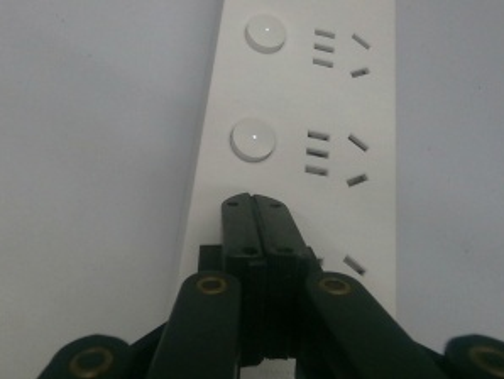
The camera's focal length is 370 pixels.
(1) check: width of the switch button < 3.8 cm?
Solution: yes
